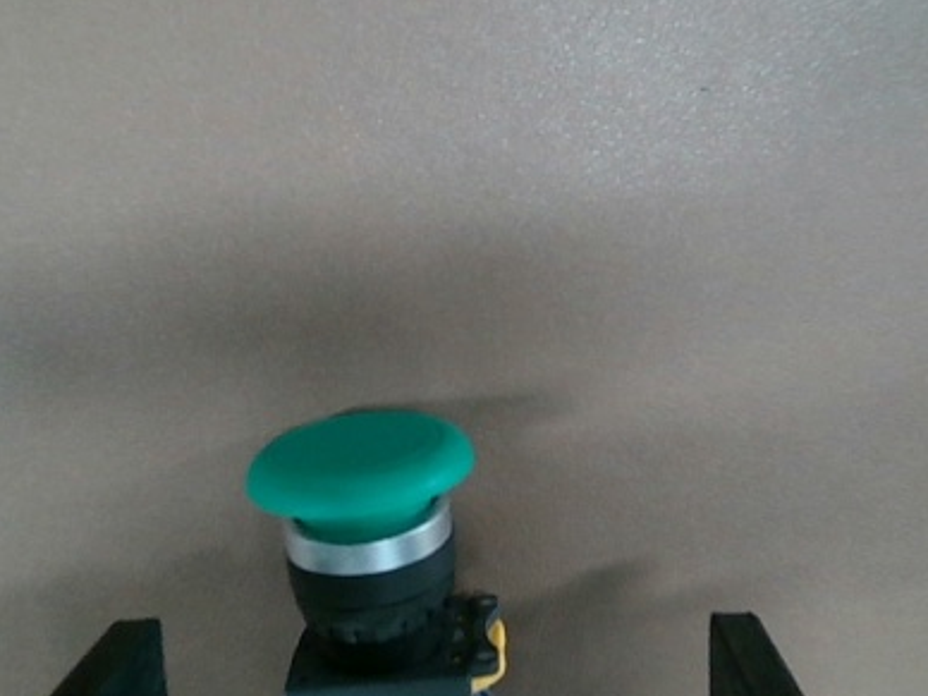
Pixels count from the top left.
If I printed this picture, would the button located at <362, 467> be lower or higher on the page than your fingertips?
higher
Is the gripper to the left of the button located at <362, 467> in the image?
no
